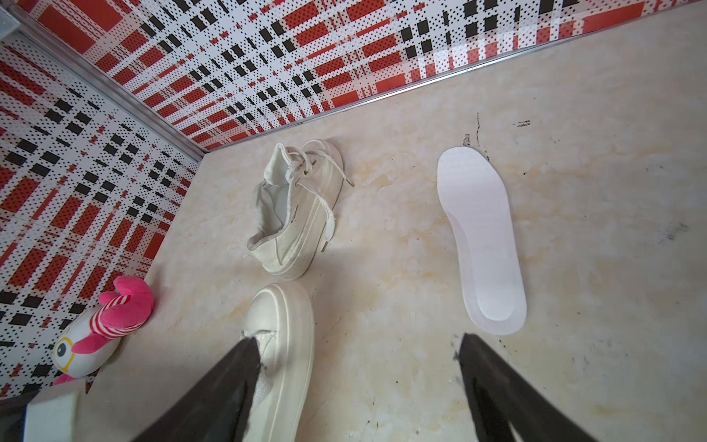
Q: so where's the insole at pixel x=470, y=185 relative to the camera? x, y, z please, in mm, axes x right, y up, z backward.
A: (158, 42, -343)
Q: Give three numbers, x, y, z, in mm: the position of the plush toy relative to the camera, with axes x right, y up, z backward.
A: (-489, -209, -453)
